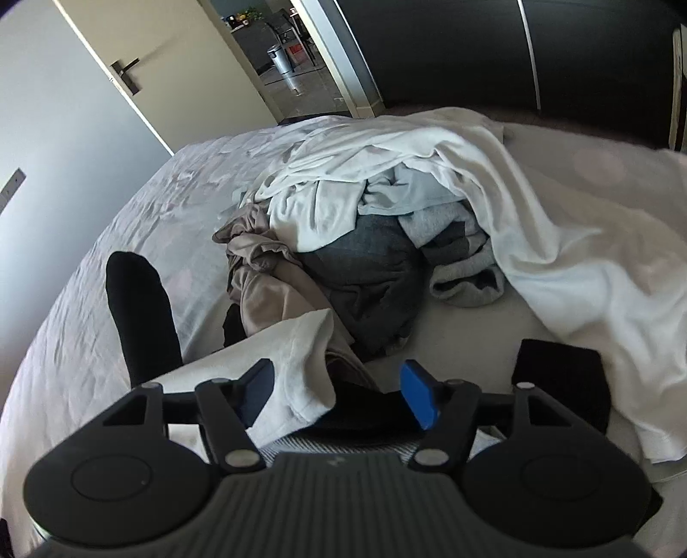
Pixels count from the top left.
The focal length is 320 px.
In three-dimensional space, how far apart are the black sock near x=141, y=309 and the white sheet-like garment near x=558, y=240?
40.1cm
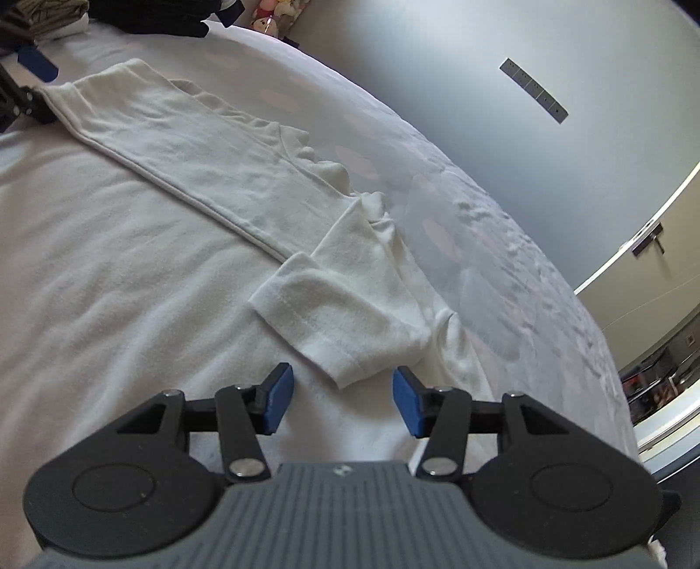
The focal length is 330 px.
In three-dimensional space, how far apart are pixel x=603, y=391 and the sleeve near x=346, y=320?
67.6cm
